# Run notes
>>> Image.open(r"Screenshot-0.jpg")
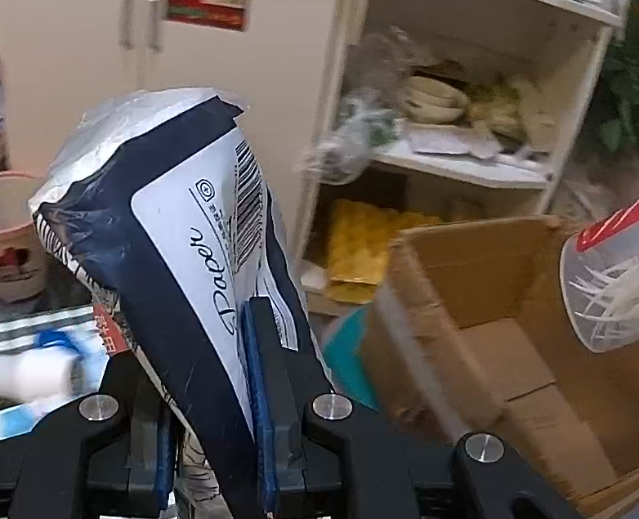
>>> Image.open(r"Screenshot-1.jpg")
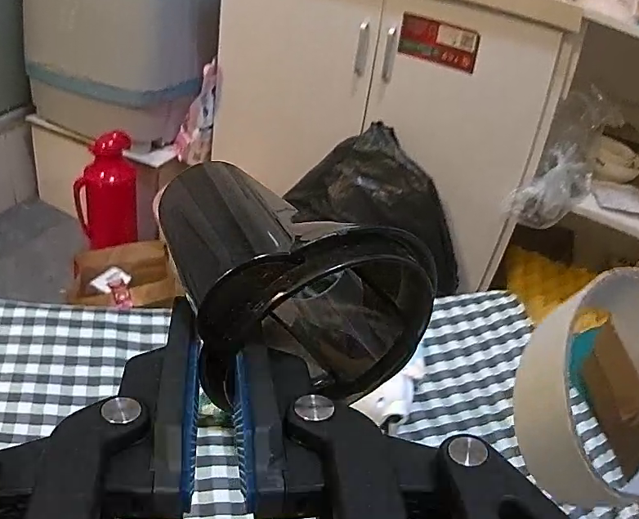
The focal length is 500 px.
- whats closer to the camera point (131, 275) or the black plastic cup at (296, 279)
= black plastic cup at (296, 279)
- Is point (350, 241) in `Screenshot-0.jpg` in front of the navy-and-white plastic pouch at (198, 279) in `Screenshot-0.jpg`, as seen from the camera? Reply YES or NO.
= NO.
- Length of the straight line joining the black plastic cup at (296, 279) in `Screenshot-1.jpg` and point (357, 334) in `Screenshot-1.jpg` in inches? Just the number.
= 1.7
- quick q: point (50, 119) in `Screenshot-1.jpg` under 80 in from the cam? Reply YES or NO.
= YES.
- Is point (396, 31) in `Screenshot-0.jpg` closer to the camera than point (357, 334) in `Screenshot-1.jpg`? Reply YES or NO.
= NO.
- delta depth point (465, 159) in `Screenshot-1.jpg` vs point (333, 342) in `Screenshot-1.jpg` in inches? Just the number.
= 31.4
